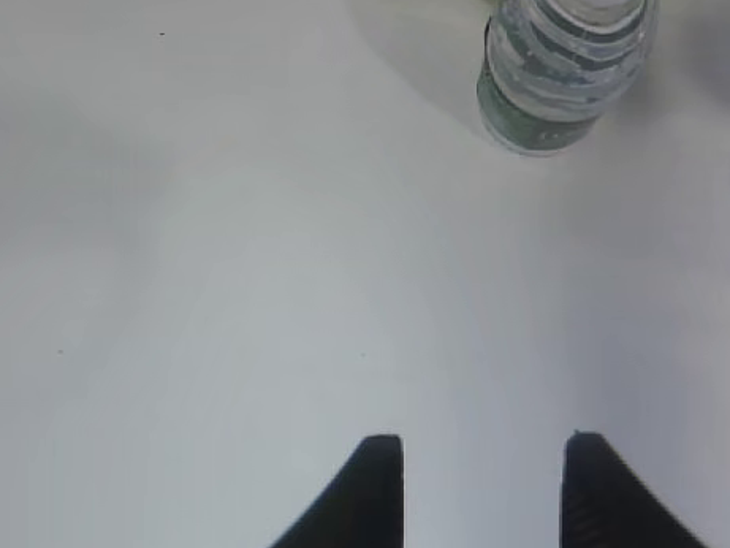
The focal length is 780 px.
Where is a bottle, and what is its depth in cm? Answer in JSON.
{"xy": [572, 43], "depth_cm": 25.9}
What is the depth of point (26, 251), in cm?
38.2
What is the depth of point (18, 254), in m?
0.38
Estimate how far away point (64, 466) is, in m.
0.38
